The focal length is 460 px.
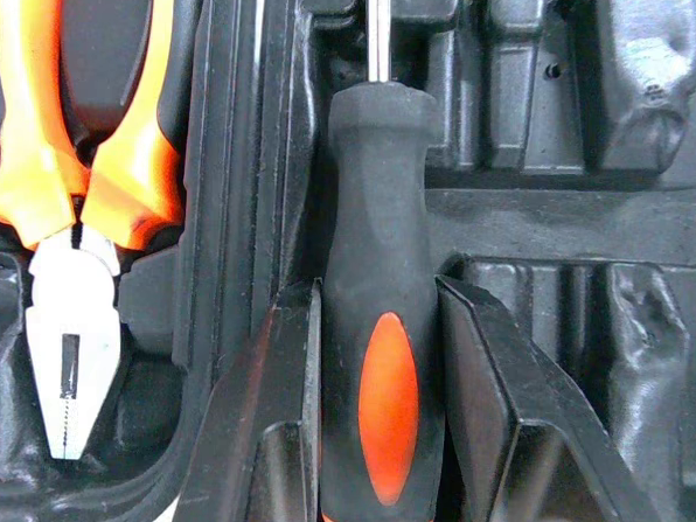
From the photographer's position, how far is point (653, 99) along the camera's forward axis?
9.5 cm

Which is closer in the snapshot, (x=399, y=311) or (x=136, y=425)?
(x=399, y=311)

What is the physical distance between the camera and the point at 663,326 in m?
0.09

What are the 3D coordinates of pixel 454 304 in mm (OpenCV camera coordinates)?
(18, 7, 78)

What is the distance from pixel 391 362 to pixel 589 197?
0.06 metres

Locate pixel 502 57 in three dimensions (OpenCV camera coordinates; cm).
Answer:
(3.4, -4.5, 10.2)

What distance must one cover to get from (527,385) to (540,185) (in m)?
0.06

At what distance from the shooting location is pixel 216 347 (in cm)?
9.5

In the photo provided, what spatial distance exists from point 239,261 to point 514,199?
6.3 centimetres

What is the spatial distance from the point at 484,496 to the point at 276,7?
101mm

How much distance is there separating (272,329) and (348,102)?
0.138ft

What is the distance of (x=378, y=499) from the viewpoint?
7.6 cm

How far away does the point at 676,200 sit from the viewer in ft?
0.34

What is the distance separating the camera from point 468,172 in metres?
0.10

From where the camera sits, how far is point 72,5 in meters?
0.11

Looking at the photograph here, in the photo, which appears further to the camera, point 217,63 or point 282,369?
point 217,63

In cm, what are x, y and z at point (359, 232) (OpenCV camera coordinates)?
(0.2, -0.5, 8.0)

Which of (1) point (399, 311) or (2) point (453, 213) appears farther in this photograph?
(2) point (453, 213)

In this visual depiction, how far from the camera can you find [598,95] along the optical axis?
9.9cm

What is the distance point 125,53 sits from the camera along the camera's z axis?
0.11m

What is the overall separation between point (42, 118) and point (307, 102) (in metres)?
0.06
